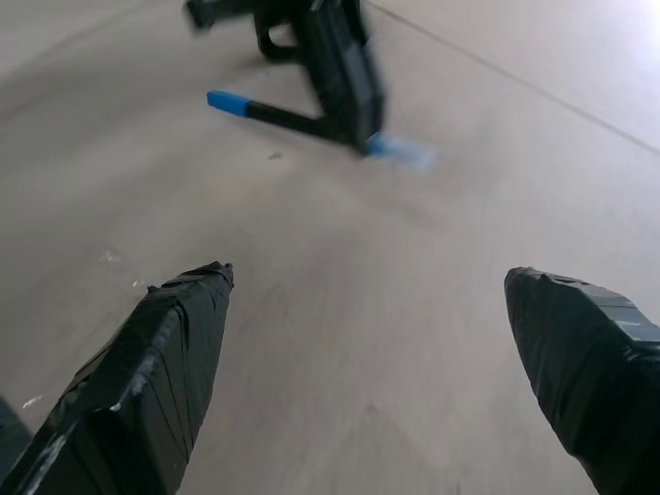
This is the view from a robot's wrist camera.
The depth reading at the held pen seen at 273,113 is 8.9 inches.
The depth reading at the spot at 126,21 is 11.4 inches.
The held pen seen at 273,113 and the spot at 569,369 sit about 7.6 inches from each other.
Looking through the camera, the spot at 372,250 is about 7.9 inches away.
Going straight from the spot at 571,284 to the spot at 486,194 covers 6.3 inches.
